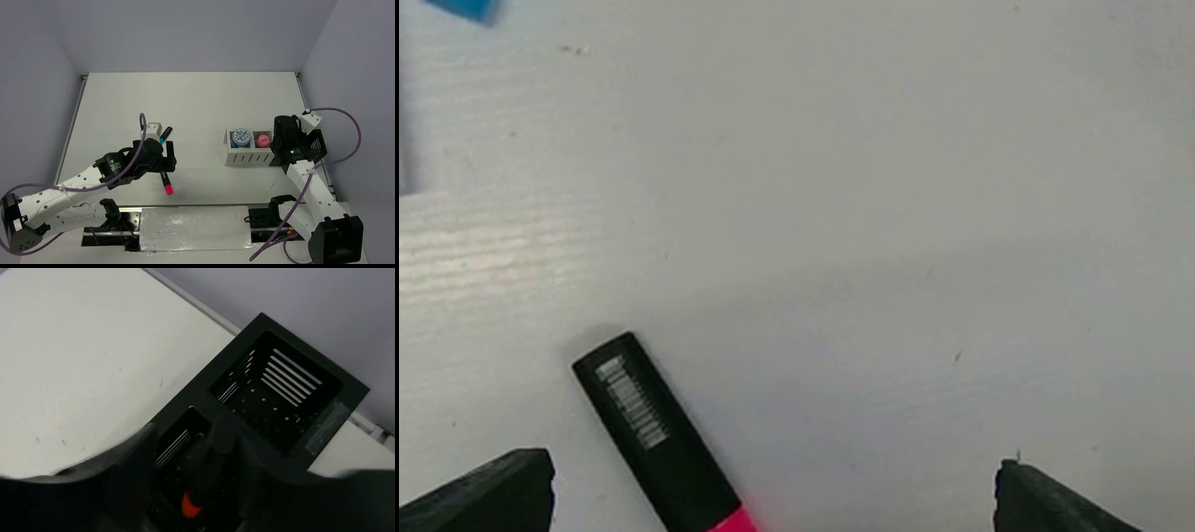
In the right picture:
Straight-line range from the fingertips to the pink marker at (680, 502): 13.7 cm.
